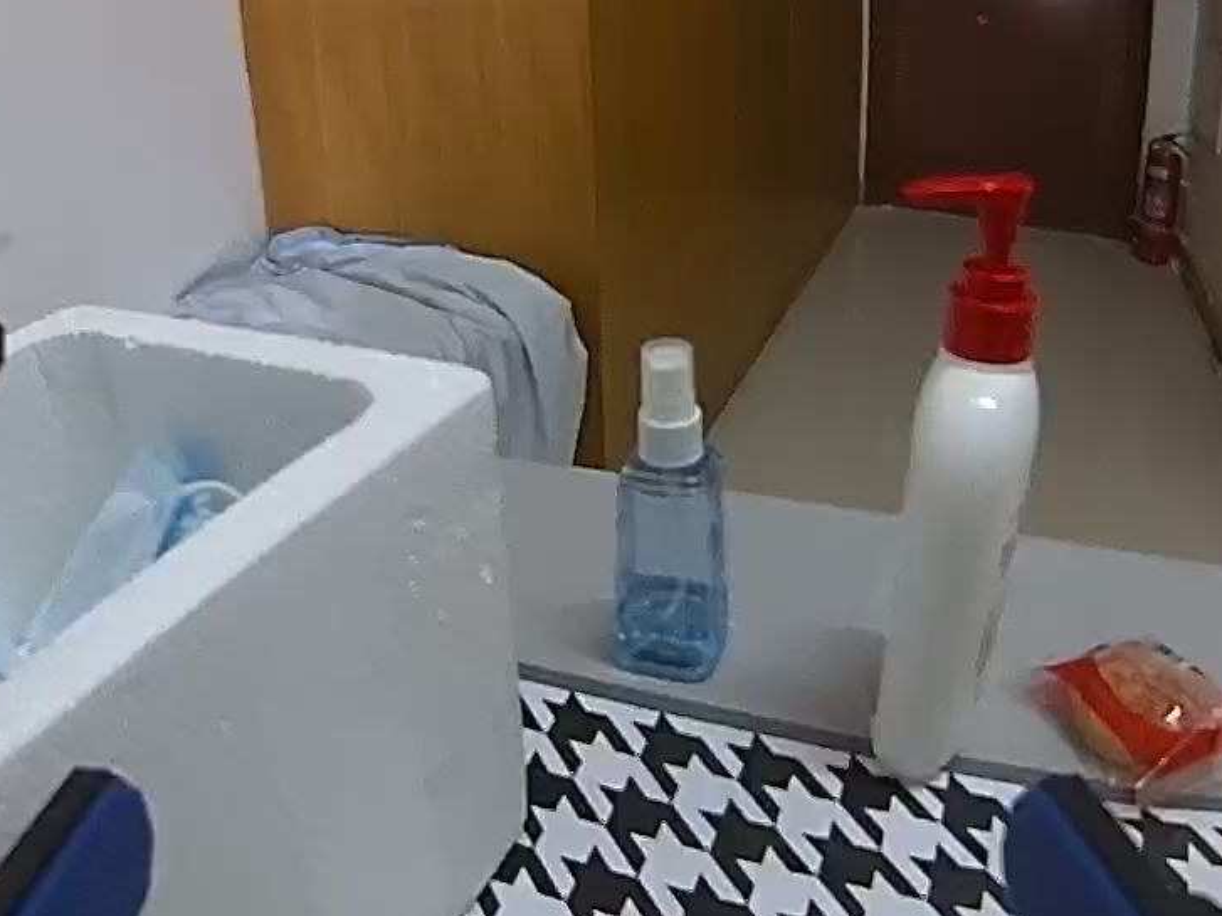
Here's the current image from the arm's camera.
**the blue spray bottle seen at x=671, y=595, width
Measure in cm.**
About 3.8 cm, judging by the image.

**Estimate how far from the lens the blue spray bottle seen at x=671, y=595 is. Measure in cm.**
Around 37.7 cm.

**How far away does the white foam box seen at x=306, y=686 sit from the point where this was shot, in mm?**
The white foam box seen at x=306, y=686 sits about 205 mm away.

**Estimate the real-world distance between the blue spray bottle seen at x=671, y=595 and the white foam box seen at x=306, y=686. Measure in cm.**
Estimated: 19.4 cm.

